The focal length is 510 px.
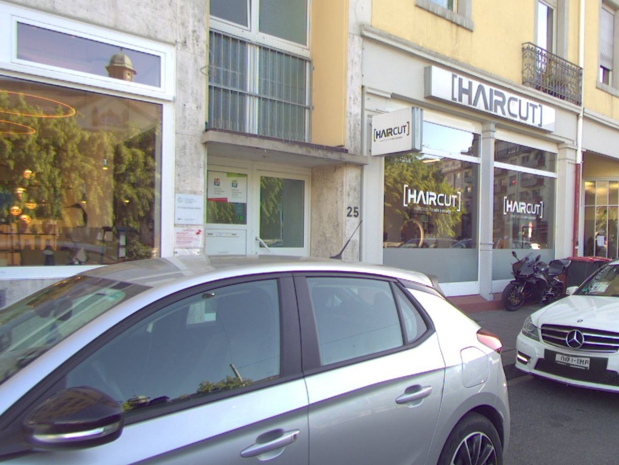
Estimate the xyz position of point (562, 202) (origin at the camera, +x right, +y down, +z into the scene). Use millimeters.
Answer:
(5965, -693, 11481)

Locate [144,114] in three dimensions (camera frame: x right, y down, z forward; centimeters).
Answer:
(-229, -158, 754)

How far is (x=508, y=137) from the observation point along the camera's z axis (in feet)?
33.8

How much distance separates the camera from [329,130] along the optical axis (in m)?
8.02

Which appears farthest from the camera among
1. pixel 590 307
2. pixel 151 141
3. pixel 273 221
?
pixel 273 221

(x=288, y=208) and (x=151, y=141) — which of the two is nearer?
(x=151, y=141)

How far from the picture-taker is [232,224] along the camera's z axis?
7618 mm

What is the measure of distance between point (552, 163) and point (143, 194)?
30.0 ft

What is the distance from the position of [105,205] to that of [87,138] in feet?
6.09

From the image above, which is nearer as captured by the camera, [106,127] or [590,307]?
[590,307]

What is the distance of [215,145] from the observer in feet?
22.8

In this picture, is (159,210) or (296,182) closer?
(159,210)

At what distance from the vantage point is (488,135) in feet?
32.1

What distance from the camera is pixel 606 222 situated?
640 inches

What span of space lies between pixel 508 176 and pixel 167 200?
1122cm

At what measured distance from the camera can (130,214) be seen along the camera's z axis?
7.98 meters

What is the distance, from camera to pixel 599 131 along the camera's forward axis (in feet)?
40.1

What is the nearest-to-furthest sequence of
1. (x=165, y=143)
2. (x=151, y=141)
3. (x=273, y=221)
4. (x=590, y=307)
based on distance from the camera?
(x=590, y=307) → (x=165, y=143) → (x=151, y=141) → (x=273, y=221)

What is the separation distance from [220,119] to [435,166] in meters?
9.75

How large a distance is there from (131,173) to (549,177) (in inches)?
352

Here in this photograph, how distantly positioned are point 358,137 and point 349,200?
94 centimetres

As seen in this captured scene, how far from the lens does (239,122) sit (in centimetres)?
771

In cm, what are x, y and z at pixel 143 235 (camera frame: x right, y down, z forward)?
(-228, 4, 743)
